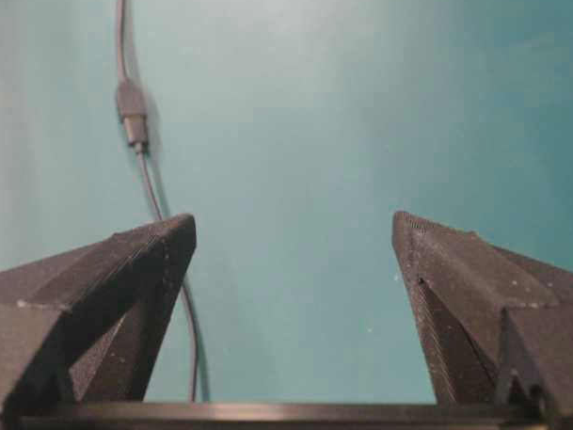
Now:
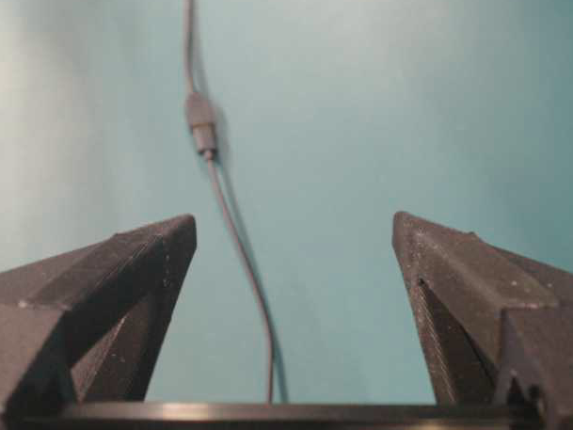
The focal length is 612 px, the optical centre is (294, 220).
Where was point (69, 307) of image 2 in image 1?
on the gripper
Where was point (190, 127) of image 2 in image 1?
[120, 116]
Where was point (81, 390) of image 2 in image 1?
on the gripper
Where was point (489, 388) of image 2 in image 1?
on the gripper
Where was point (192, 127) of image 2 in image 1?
[123, 117]
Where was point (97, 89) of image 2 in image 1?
[20, 63]
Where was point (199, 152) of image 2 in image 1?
[130, 144]
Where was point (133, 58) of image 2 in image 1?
[60, 34]
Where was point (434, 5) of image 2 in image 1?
[368, 20]
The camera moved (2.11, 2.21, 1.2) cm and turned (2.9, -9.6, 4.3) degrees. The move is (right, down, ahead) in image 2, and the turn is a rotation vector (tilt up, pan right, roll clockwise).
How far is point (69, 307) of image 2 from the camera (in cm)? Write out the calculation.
Match in image 1: it moves with the camera, so can't triangulate
Depth by eye ≈ 9.1 cm
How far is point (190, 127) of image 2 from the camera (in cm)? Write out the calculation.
Match in image 1: (120, 116)
Lens distortion: small
Without the rotation = (120, 116) rotated by (-2.9, 9.6, -4.3) degrees = (222, 160)
Disparity in y = 160 − 127 = 33 px
Pixels from centre = 160 − 220 = -60 px
Depth = (focal length × move down − pixels from centre × move ahead) / disparity = (612 × 2.21 − (-60) × 1.2) / 33 = (1352.52 − (-72)) / 33 = 1424.52 / 33 = 43.2 cm
